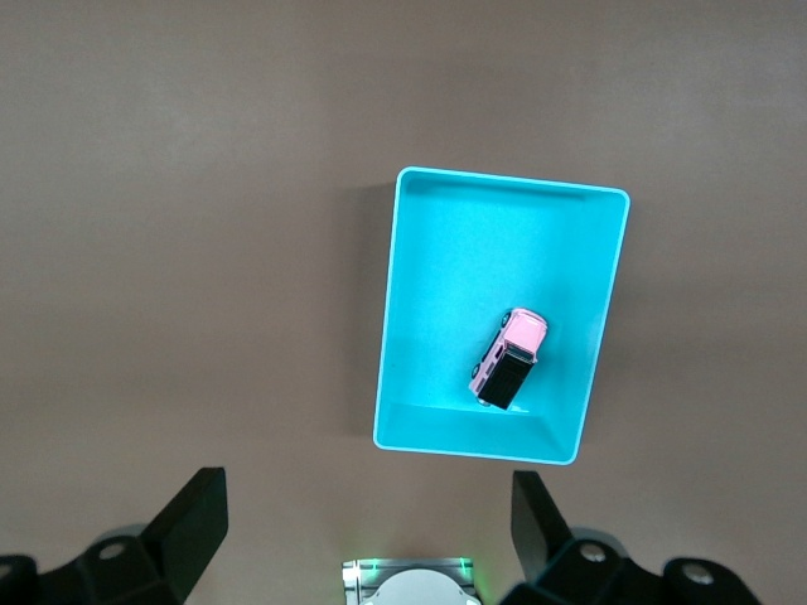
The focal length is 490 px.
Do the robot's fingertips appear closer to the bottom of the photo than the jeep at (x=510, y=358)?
yes
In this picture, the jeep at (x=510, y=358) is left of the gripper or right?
right
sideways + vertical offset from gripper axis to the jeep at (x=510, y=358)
6 inches right and 2 inches down
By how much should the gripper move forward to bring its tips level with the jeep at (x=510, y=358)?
roughly 17 inches
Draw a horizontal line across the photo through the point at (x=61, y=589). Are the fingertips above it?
yes
